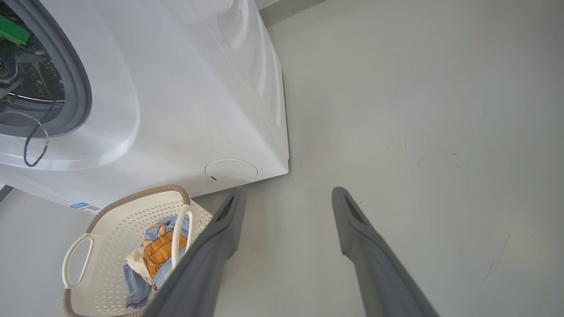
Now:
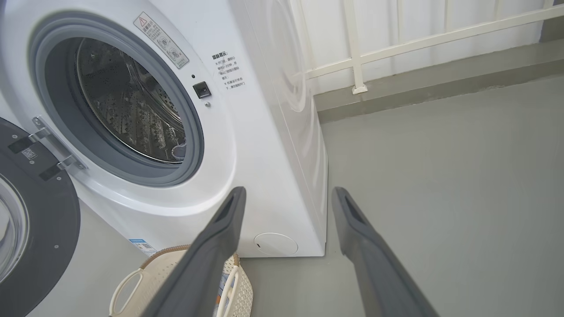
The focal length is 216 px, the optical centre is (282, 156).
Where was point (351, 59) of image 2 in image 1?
out of view
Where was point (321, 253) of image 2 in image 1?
[285, 171]
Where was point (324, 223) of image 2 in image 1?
[283, 138]
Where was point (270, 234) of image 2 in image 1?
[220, 162]
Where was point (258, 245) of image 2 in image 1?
[213, 177]
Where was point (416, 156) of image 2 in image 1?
[381, 44]
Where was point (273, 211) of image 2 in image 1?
[212, 133]
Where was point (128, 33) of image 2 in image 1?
out of view
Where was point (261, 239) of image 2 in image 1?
[214, 171]
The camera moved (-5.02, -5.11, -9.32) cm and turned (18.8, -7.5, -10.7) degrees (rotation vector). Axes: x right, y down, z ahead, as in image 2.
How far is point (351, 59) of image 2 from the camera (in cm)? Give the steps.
In image 1: out of view, so can't triangulate
Depth by eye ≈ 94.7 cm
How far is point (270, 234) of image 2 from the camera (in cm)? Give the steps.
In image 1: (220, 162)
Lens distortion: small
With the camera's turn undone = (220, 162) rotated by (-18.8, 7.5, 10.7) degrees = (240, 225)
Parallax in x = 240 - 270 = -30 px
Pixels from centre = 240 - 282 = -42 px
Depth = (focal length * move right - pixels from centre * move ahead) / parallax = (216 * (-5.02) - (-42) * (-9.32)) / (-30) = (-1084.32 - 391.44) / (-30) = -1475.76 / (-30) = 49.2 cm
